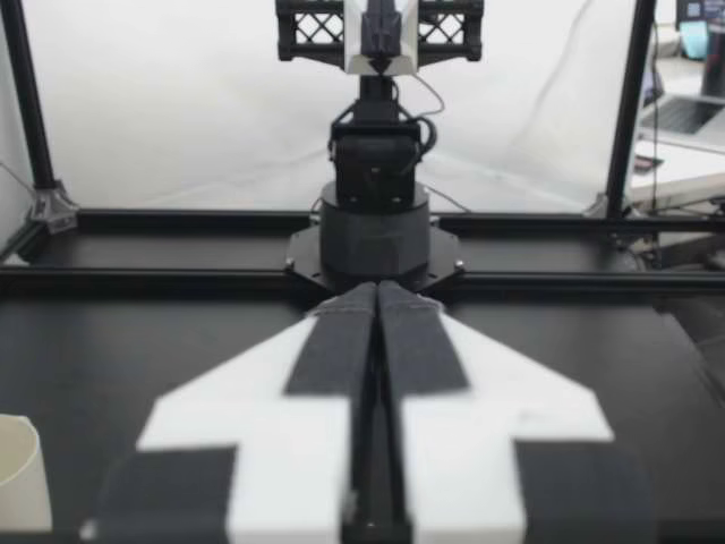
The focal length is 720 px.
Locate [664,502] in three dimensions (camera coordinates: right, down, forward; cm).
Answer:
(19.2, 16.2, 49.7)

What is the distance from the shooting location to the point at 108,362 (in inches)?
25.30

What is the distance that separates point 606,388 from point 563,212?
0.38 meters

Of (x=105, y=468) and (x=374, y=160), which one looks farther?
(x=374, y=160)

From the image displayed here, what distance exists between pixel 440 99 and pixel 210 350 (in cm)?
42.9

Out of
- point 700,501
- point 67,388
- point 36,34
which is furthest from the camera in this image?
point 36,34

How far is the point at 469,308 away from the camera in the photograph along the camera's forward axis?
733 millimetres

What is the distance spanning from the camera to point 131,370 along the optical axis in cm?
63.1

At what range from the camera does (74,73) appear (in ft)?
2.77

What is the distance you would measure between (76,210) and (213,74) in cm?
24.0

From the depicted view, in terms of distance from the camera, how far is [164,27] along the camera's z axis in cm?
82.7

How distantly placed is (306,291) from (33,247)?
0.33 metres

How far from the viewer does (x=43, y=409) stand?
1.914 feet

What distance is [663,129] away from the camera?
127.0cm

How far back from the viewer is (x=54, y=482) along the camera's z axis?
1.666 ft

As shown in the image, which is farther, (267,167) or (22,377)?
(267,167)

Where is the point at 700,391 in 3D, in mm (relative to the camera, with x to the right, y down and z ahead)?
(267, 105, 610)

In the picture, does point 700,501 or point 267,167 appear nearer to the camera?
point 700,501

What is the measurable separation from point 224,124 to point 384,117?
315 millimetres

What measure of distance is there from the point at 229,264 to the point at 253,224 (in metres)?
0.10

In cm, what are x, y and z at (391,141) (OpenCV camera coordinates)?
(0.5, -11.1, 63.3)

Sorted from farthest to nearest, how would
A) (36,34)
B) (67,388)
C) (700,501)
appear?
(36,34) > (67,388) > (700,501)

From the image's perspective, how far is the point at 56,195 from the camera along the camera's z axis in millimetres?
868
